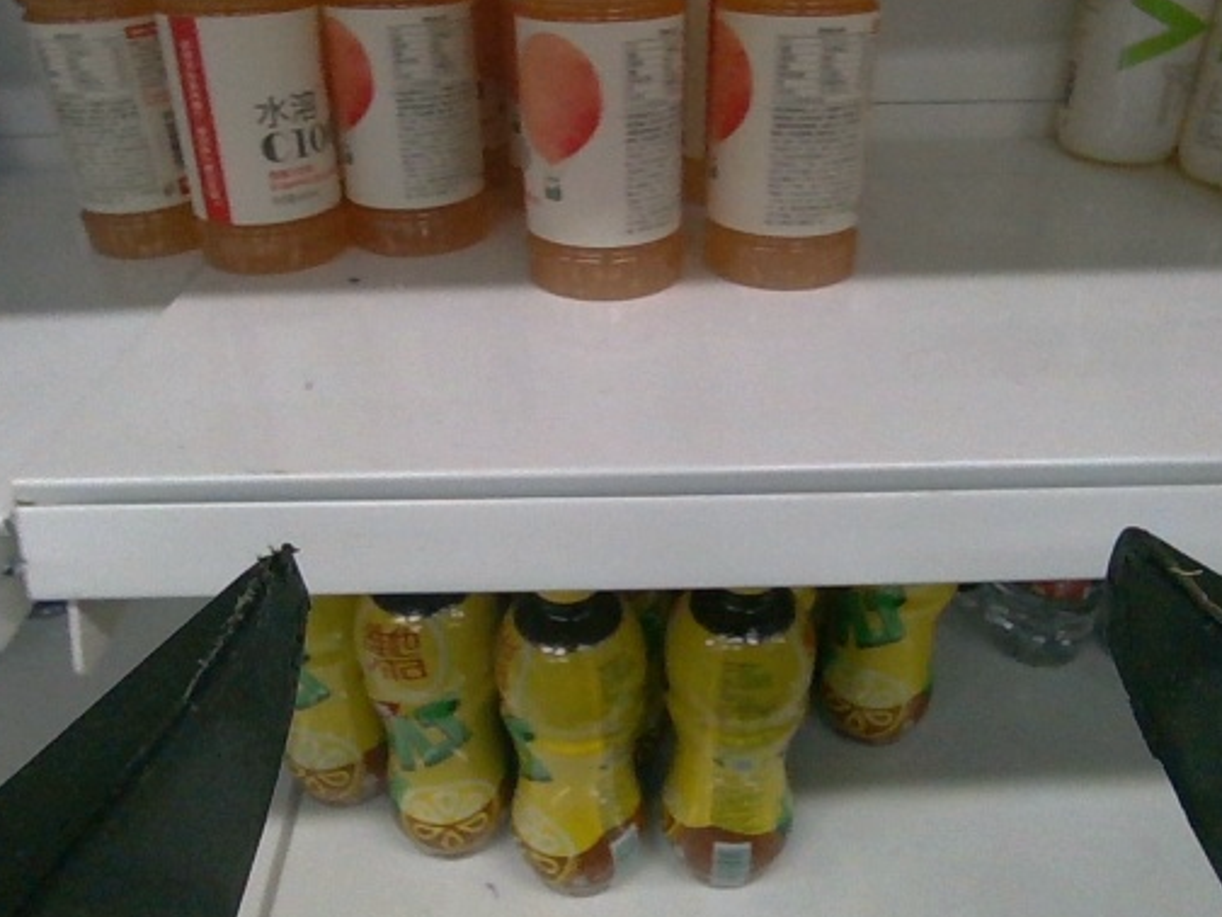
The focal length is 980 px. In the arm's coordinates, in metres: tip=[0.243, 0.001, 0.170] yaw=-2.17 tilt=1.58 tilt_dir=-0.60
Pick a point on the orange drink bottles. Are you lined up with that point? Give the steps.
Orange drink bottles: at (297, 35)
Where the gripper would land if it went straight down: below the picture
Gap right in the picture ≈ -0.125 m
Gap up in the picture ≈ 0.318 m
Picture right, in the arm's axes = (cos(yaw), sin(yaw)) = (cos(-2.17), sin(-2.17)) = (-0.564, -0.826)
Picture up, in the arm's axes = (-sin(yaw), cos(yaw)) = (0.826, -0.564)
Move = gap right * picture right + gap up * picture up = -0.125 * (-0.564, -0.826) + 0.318 * (0.826, -0.564) = (0.333, -0.076) m
Goal = tip + move = (0.243, 0.001) + (0.333, -0.076) = (0.576, -0.075) m
Length of the move = sqrt(0.333^2 + (-0.076)^2) = 0.342 m
Lined up (within 0.02 m)? 0.342 >= 0.02, so no
